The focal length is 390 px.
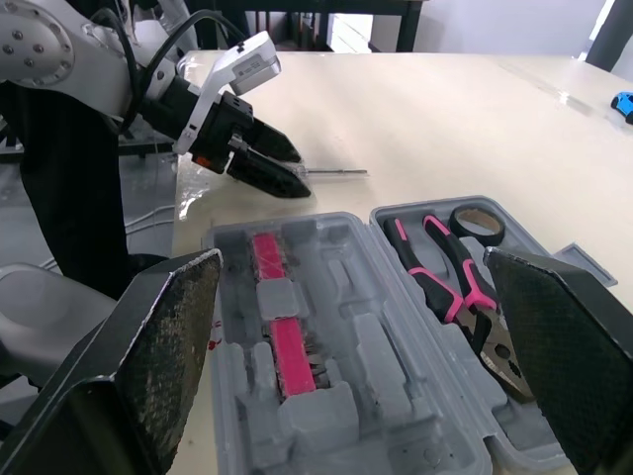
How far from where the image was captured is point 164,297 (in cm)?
6.8

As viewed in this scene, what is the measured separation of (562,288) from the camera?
0.071 metres

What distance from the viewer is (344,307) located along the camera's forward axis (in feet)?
0.805

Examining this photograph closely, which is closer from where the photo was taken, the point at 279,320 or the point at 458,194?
the point at 279,320

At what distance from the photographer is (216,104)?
0.993ft

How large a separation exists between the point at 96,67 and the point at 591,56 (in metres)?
0.906

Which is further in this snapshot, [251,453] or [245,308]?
[245,308]

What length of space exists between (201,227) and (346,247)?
0.118 m

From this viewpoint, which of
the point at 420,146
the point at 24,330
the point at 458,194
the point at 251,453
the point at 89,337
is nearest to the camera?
the point at 89,337

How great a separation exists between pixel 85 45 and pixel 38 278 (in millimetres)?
197

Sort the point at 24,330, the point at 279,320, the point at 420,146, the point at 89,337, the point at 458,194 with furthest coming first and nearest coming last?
1. the point at 420,146
2. the point at 458,194
3. the point at 24,330
4. the point at 279,320
5. the point at 89,337

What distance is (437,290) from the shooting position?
0.245m

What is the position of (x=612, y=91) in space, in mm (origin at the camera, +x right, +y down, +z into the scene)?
(492, -234, 637)

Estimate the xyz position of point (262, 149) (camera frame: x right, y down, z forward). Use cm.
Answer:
(-4.8, -7.6, 35.4)

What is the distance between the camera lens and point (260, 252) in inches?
10.75

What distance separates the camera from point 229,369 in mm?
202

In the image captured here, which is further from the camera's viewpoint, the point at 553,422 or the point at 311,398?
the point at 311,398

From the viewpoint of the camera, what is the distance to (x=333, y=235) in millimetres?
290

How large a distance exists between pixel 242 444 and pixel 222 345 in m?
0.052

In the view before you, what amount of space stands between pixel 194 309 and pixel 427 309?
0.598 feet

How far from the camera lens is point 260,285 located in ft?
0.809

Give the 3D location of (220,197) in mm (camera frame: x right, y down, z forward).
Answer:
(-84, -32, 341)

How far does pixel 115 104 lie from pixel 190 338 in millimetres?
274
